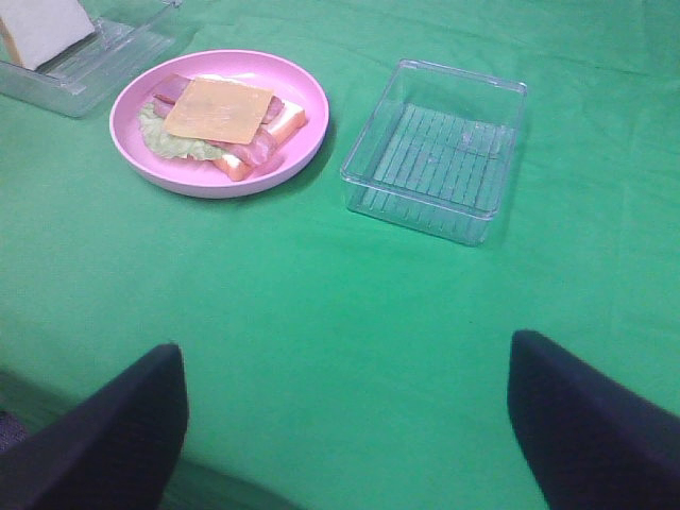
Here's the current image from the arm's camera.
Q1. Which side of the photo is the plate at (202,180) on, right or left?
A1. Left

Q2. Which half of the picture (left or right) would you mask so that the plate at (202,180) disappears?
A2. Left

